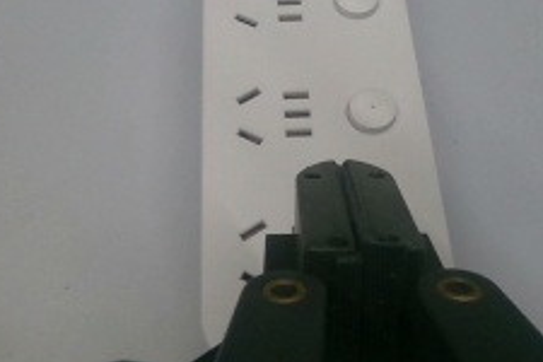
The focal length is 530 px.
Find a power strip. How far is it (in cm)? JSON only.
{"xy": [312, 76], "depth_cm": 15.9}
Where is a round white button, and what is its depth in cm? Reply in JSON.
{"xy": [372, 109], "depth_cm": 15.4}
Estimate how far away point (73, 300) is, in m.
0.16
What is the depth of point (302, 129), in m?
0.15
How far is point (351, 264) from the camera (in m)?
0.07
